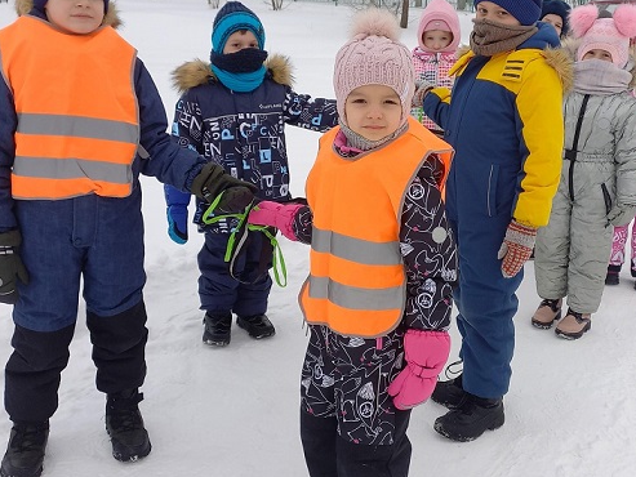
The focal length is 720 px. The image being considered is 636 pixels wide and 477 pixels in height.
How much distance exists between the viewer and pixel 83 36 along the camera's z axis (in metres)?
2.59

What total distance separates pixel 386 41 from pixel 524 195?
1.02m

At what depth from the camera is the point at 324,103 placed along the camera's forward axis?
365 cm

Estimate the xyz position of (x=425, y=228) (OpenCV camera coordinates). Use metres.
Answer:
(0.31, -0.03, 2.06)

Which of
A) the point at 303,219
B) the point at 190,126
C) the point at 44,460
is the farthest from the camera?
the point at 190,126

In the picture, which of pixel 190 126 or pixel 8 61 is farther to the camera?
pixel 190 126

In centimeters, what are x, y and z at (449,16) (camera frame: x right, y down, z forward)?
(79, -134, 433)

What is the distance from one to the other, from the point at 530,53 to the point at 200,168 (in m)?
1.37

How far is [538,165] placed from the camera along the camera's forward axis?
2770 millimetres

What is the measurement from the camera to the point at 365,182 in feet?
6.85

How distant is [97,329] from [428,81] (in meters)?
2.56

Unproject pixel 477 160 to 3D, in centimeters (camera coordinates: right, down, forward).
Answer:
(65, -32, 292)

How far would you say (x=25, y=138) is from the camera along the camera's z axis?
2519 mm

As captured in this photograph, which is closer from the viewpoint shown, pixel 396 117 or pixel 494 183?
pixel 396 117

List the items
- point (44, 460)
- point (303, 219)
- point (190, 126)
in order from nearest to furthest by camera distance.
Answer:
1. point (303, 219)
2. point (44, 460)
3. point (190, 126)

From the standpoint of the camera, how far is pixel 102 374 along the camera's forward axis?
2.95 m

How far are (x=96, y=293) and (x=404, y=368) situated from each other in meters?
1.27

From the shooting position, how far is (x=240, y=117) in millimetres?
3554

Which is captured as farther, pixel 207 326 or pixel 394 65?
pixel 207 326

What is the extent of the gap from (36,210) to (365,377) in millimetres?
1314

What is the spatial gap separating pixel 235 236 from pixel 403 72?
103 centimetres

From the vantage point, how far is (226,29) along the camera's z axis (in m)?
3.47

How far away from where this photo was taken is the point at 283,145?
3.76 metres
